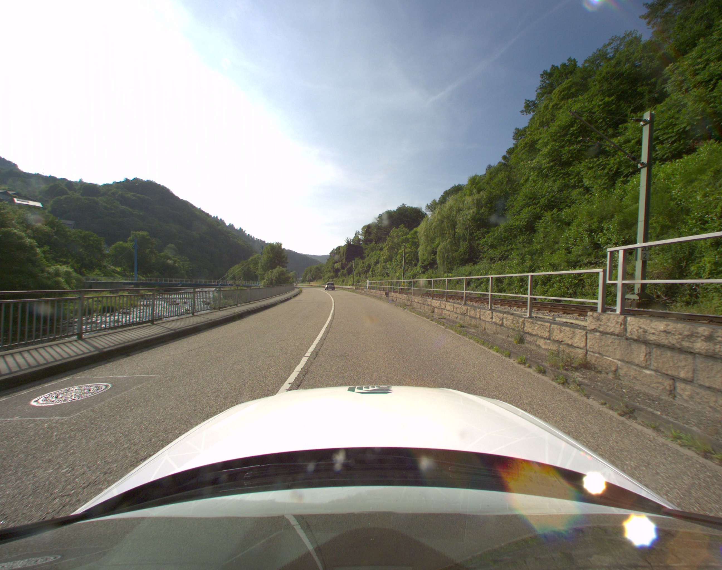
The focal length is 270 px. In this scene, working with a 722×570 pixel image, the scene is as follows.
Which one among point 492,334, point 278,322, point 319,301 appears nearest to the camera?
point 492,334

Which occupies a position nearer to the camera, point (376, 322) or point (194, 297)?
point (376, 322)

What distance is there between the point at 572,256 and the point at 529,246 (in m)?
5.16

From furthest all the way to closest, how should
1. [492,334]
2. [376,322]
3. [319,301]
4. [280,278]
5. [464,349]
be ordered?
1. [280,278]
2. [319,301]
3. [376,322]
4. [492,334]
5. [464,349]

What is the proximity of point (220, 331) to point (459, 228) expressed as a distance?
100 ft

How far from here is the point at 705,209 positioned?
11510 millimetres

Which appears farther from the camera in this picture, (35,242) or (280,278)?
(280,278)

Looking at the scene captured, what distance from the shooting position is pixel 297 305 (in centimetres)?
1931

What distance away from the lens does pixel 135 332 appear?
25.1 ft

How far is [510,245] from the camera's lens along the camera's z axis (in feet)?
80.6

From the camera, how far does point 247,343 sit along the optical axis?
23.8ft

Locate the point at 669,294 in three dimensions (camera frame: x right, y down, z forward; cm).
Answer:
(1107, 38, 986)

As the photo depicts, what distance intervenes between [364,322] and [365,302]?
36.6 feet

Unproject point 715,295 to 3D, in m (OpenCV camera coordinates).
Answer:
(10.95, 0.36, 8.46)

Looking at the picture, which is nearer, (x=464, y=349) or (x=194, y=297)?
(x=464, y=349)

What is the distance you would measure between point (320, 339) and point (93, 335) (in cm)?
595

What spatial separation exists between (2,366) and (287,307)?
42.8 feet

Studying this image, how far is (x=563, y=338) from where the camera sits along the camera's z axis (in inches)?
196

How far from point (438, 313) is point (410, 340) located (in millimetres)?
5219

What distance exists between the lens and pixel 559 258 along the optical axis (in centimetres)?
1824

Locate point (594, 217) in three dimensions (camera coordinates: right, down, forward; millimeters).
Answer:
(14980, -4252, 17757)

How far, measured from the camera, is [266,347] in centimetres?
666

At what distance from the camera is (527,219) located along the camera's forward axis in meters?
24.4
